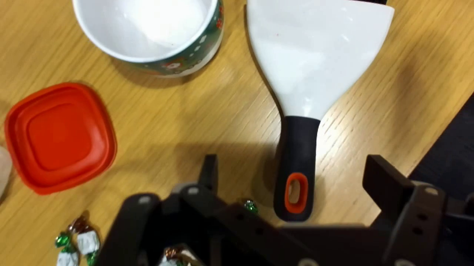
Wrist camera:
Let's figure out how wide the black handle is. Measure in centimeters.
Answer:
~3.3 cm
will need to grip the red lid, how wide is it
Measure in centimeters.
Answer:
~11.2 cm
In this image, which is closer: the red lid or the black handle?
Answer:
The black handle
